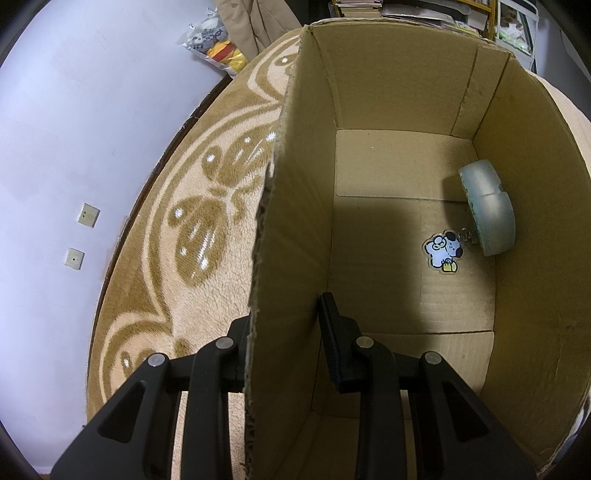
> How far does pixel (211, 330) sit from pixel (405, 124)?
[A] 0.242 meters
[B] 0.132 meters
A
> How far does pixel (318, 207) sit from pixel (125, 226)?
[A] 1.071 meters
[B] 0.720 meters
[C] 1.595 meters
A
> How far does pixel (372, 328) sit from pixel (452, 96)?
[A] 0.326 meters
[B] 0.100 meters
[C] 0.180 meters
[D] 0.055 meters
C
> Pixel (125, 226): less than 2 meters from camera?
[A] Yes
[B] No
A
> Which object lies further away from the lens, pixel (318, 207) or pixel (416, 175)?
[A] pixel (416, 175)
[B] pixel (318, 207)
A
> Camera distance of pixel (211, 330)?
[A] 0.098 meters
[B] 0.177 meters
B
